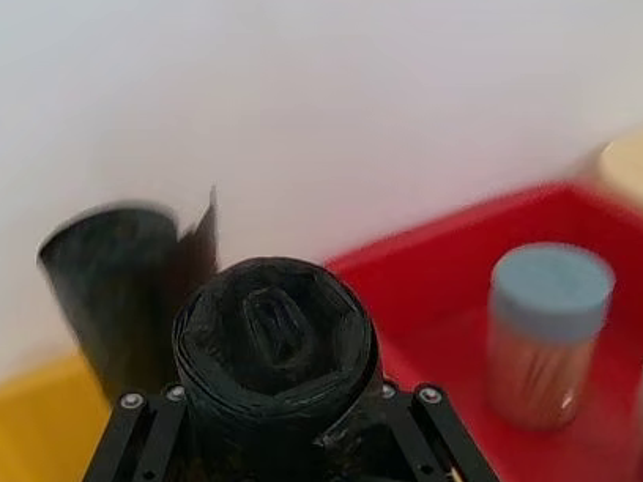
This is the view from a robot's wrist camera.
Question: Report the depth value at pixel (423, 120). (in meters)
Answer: Around 0.405 m

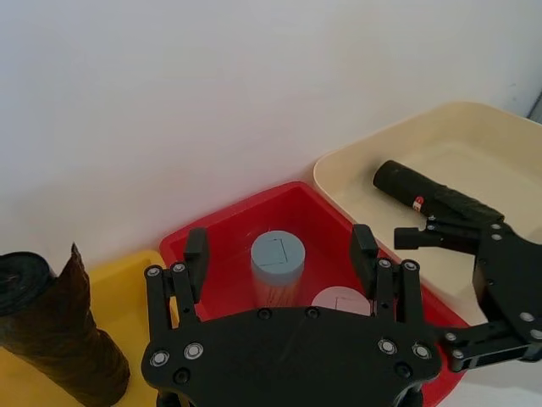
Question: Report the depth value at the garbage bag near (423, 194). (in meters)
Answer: Around 0.473 m

